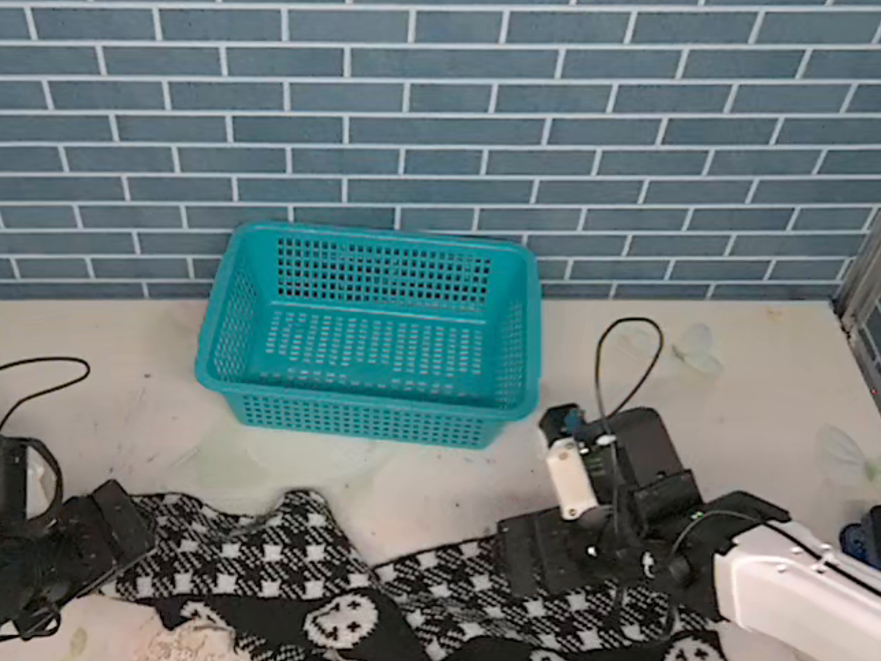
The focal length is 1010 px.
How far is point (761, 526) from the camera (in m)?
0.637
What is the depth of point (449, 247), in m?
1.159
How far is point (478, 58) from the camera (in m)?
1.016
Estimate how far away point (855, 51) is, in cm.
100.9
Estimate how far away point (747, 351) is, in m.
1.209
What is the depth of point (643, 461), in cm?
70.6
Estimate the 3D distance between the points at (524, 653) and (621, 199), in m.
0.542
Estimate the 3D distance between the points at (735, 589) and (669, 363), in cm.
61.2
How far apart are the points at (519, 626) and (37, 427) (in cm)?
55.9
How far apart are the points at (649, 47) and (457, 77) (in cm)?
19.2
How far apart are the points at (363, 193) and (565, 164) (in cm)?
22.7
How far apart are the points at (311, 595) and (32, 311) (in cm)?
55.4
